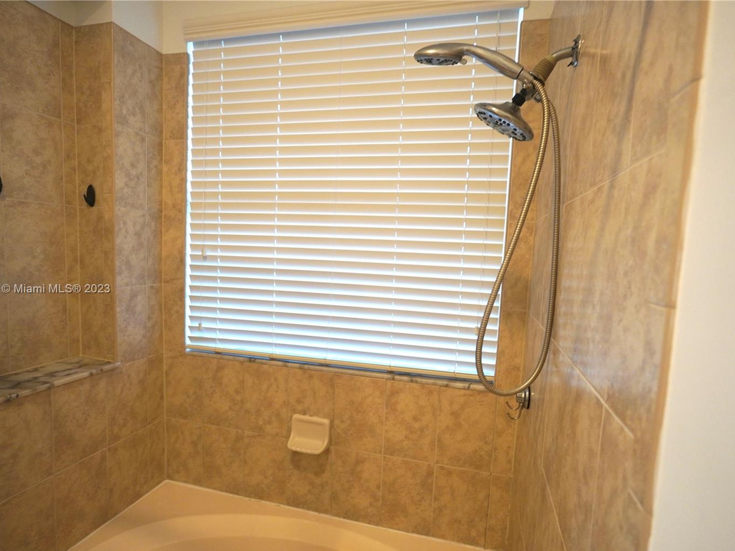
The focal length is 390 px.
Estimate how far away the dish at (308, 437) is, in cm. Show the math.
Edge pixels: (290, 431), (330, 438)
Physical span ≈ 16.3 cm
Span in pixels = √((330 − 290)² + (438 − 431)²) = 41 px
Distance from the camera = focal length × physical span / span in pixels = 390 × 16.3 / 41 = 155.0 cm
